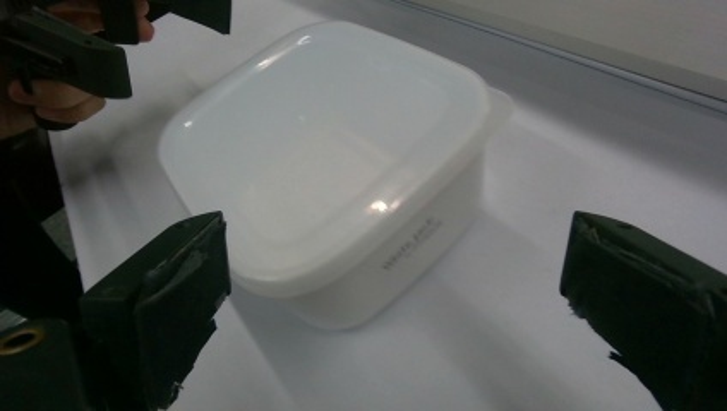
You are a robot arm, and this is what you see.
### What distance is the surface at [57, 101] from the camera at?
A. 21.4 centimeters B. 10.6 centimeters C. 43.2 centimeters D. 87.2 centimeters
A. 21.4 centimeters

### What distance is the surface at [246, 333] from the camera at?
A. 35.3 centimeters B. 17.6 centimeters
B. 17.6 centimeters

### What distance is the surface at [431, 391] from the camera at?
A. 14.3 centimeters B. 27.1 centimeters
A. 14.3 centimeters

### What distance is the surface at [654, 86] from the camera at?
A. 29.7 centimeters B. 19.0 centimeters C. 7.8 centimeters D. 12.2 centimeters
B. 19.0 centimeters

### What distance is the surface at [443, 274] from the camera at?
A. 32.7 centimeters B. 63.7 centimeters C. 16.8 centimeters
C. 16.8 centimeters

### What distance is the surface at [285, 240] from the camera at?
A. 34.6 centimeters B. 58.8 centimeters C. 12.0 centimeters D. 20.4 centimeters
C. 12.0 centimeters

